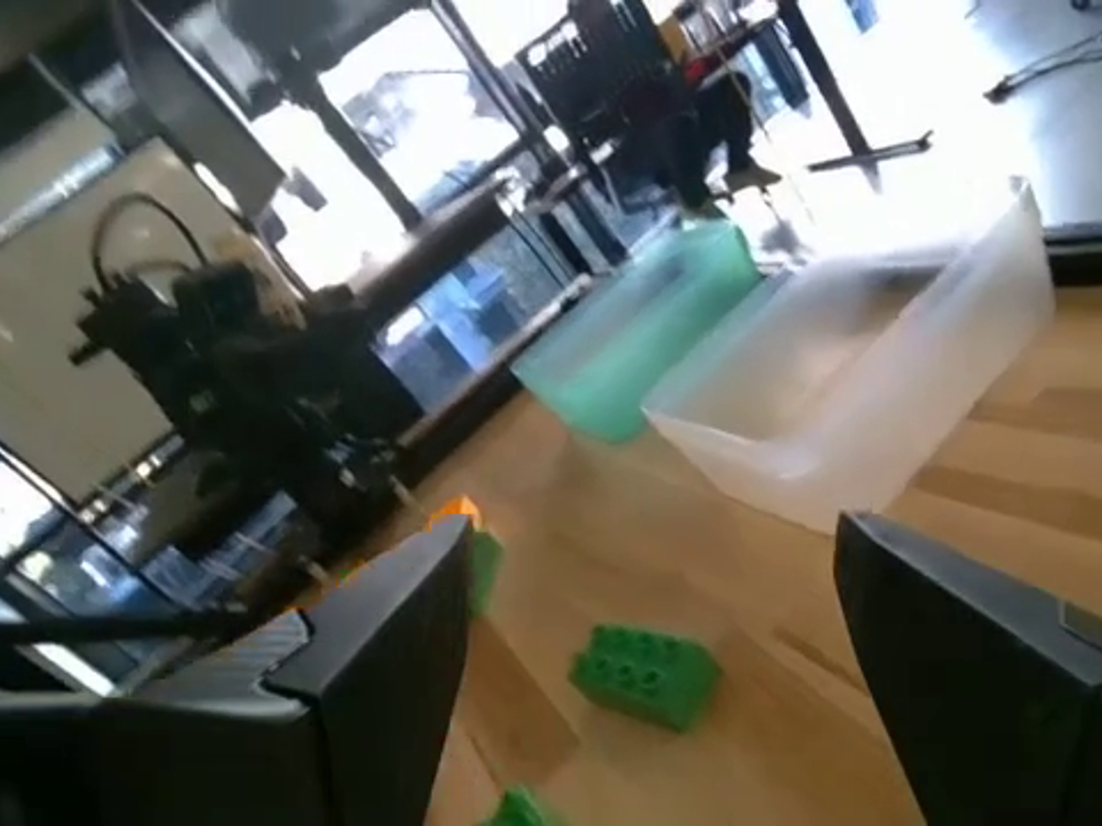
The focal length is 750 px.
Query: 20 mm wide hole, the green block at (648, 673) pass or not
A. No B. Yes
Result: A
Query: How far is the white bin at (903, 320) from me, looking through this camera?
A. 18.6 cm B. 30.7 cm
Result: B
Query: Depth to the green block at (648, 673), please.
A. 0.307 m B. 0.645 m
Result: A
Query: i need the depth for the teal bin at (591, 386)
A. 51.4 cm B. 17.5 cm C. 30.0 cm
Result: A
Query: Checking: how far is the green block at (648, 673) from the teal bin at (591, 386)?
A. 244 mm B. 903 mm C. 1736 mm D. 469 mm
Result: A
